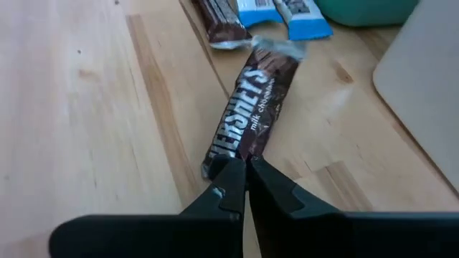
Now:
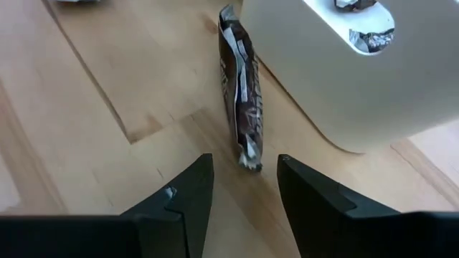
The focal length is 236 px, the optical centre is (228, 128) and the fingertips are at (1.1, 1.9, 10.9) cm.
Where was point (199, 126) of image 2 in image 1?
[334, 181]
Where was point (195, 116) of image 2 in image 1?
[330, 169]
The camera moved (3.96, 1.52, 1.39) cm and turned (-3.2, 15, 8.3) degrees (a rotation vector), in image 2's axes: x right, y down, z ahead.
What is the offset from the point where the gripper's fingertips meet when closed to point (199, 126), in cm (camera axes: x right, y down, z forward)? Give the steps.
In image 1: (334, 181)
Lens distortion: small
Corrected for the turn = (334, 181) rotated by (3.2, -15, -8.3) degrees = (271, 154)
Disparity in x = 271 − 199 = 72 px
Pixels from centre = 271 − 228 = 43 px
Depth = (focal length × move right − pixels from centre × move ahead) / disparity = (236 × 3.96 − 43 × 1.39) / 72 = (934.56 − 59.77) / 72 = 874.79 / 72 = 12.1 cm
Right of the camera = (x − centre x) × depth / focal length = (199 − 228) × 12.1 / 236 = -1.5 cm
Down from the camera = (y − centre y) × depth / focal length = (126 − 128) × 12.1 / 236 = -0.1 cm
From the fingertips = (right, down, depth) − fingertips = (-1.5, -0.1, 12.1) − (1.1, 1.9, 10.9) = (-2.6, -2.0, 1.2) cm
Between the fingers? no
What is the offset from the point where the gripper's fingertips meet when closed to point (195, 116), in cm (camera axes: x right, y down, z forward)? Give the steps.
In image 1: (330, 169)
Lens distortion: small
Corrected for the turn = (330, 169) rotated by (3.2, -15, -8.3) degrees = (266, 143)
Disparity in x = 266 − 195 = 71 px
Pixels from centre = 266 − 228 = 38 px
Depth = (focal length × move right − pixels from centre × move ahead) / disparity = (236 × 3.96 − 38 × 1.39) / 71 = (934.56 − 52.82) / 71 = 881.74 / 71 = 12.4 cm
Right of the camera = (x − centre x) × depth / focal length = (195 − 228) × 12.4 / 236 = -1.7 cm
Down from the camera = (y − centre y) × depth / focal length = (116 − 128) × 12.4 / 236 = -0.6 cm
From the fingertips = (right, down, depth) − fingertips = (-1.7, -0.6, 12.4) − (1.1, 1.9, 10.9) = (-2.8, -2.5, 1.5) cm
Between the fingers? no
